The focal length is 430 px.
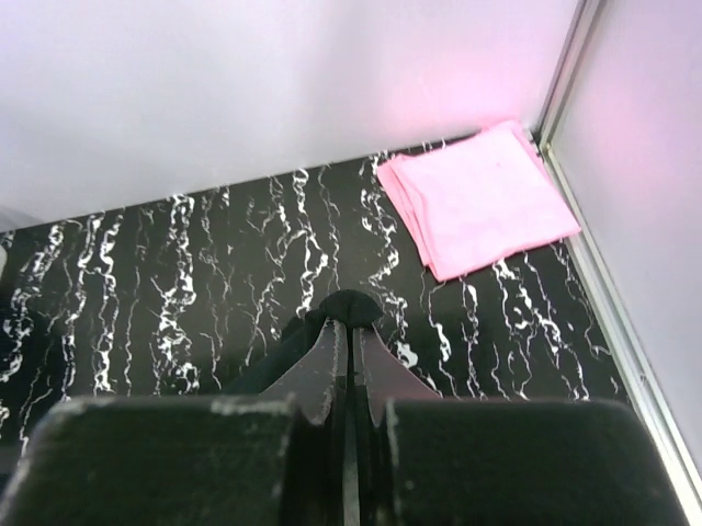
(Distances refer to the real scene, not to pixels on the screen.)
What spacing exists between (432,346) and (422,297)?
7.3 cm

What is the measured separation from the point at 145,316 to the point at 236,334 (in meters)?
0.158

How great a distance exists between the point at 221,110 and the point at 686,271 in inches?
24.41

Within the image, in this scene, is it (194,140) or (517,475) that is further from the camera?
(194,140)

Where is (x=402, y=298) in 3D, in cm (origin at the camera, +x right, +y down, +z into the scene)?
(6.7, 4.4, 61.9)

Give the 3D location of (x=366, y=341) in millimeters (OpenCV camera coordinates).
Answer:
(3, 20, 116)

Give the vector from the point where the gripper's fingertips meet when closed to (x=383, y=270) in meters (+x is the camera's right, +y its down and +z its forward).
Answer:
(0.043, -0.016, 0.493)

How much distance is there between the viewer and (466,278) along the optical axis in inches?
24.32

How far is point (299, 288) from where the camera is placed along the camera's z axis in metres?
0.648

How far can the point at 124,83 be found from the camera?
54.5cm

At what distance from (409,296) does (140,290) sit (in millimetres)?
426

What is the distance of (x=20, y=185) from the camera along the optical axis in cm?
67.7

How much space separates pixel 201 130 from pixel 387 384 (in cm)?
63.9

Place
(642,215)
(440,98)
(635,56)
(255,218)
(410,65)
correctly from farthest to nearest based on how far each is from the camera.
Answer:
(255,218) > (440,98) > (410,65) > (642,215) > (635,56)

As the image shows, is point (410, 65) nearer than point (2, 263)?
Yes

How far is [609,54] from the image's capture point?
0.531m

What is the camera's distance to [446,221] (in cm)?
64.6

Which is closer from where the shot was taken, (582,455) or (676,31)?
(582,455)

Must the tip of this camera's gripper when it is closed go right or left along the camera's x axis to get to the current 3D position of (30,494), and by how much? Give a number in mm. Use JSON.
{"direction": "left", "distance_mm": 21}

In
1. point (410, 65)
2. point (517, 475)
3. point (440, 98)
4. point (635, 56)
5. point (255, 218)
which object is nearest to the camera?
point (517, 475)

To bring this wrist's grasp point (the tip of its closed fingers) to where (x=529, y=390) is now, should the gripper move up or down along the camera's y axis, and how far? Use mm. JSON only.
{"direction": "down", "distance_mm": 137}

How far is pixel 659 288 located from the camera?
52.5cm

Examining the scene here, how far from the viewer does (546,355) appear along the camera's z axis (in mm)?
557

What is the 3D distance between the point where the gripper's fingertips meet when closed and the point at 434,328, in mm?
462

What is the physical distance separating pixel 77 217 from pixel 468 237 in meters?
0.684

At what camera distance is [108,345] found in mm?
650

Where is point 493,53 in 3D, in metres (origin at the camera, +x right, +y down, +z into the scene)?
(0.190, -0.297, 0.590)
